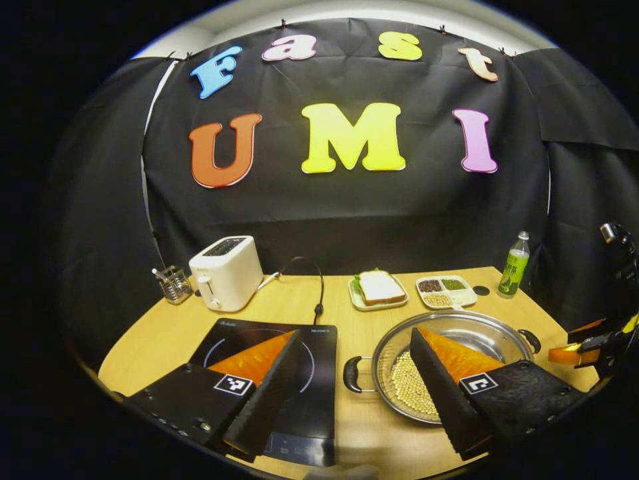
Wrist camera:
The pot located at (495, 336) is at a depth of 23.5 centimeters.
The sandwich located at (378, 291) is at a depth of 48.8 centimeters.
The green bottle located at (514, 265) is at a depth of 34.2 centimeters.
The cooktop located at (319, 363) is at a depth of 28.7 centimeters.
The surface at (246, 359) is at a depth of 10.0 centimeters.
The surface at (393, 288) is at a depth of 48.9 centimeters.
